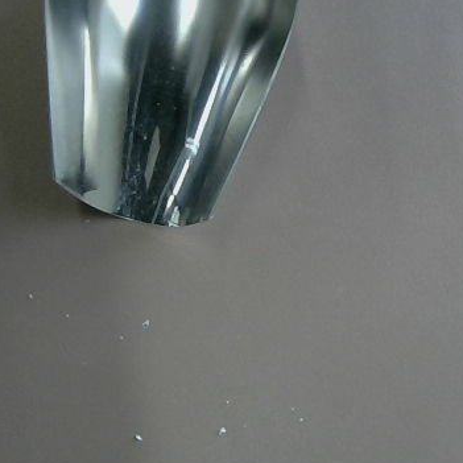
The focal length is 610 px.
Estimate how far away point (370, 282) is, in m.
0.291
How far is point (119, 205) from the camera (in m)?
0.268
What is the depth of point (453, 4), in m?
0.282
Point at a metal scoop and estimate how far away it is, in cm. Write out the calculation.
Location: (172, 3)
Edges: (49, 67), (276, 67)
Apparent size = 276 - 49 = 227 px
Physical size ≈ 9.0 cm
Depth = focal length × physical size / apparent size = 610 × 9.0 / 227 = 24.2 cm
